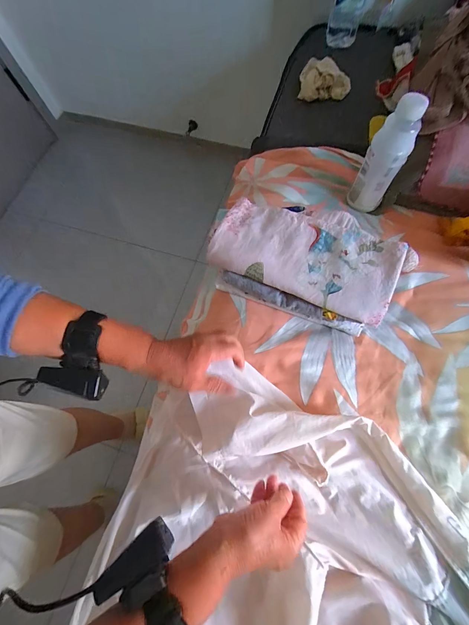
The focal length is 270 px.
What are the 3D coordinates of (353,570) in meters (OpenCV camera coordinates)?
(0.159, 0.345, 0.364)

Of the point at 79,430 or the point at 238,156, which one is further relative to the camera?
the point at 79,430

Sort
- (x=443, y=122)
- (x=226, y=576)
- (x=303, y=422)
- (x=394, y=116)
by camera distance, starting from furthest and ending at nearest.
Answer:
(x=443, y=122) → (x=394, y=116) → (x=303, y=422) → (x=226, y=576)

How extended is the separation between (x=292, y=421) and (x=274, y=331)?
15.0 centimetres

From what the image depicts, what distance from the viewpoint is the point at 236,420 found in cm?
38.4

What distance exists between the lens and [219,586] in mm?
254

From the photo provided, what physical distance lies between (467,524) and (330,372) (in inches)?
10.43

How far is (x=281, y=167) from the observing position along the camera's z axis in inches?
23.00

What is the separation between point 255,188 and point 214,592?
0.612 m

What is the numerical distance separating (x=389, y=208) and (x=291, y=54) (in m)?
0.535

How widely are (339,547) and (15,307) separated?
50.9cm

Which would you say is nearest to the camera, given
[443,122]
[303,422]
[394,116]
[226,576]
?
[226,576]

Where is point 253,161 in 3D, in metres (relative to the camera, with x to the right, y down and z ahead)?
(0.042, -0.333, 0.599)

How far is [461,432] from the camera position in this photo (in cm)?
41.6

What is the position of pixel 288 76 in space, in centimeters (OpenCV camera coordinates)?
(15.1, -65.9, 76.1)

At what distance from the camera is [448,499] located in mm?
388

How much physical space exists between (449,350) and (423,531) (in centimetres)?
26.9

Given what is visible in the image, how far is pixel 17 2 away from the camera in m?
0.209

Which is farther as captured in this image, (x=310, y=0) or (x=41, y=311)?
(x=310, y=0)

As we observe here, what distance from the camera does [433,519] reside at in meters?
0.369

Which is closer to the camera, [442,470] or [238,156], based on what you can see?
[442,470]

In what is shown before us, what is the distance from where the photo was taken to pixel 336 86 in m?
0.656

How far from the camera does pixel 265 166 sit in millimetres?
585
